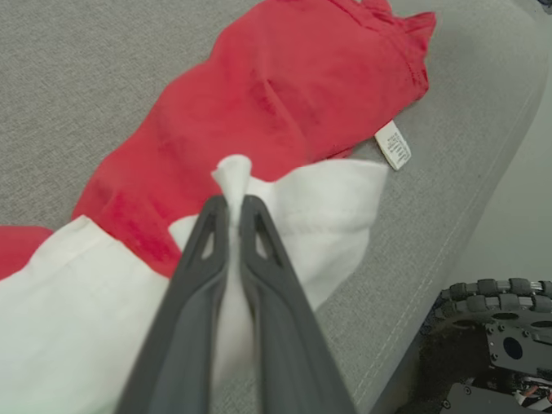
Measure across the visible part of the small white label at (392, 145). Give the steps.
Real size ≈ 3.1 cm
Endpoints: (381, 129), (405, 163)
Size in the image = √((405 - 381)² + (163 - 129)²) = 42 px
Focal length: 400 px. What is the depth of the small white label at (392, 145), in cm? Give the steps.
Distance = focal length · real size / size in the image = 400 · 3.1 / 42 = 29.5 cm
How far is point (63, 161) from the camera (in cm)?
21.4
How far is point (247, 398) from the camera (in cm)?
18.5
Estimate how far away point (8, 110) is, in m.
0.224
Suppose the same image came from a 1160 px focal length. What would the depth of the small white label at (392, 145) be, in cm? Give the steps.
Distance = focal length · real size / size in the image = 1160 · 3.1 / 42 = 85.6 cm
